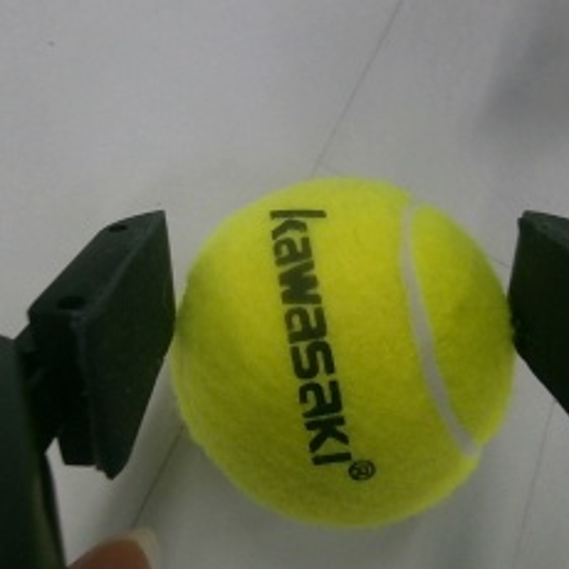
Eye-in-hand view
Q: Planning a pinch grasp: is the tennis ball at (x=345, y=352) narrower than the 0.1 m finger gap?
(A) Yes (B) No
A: A
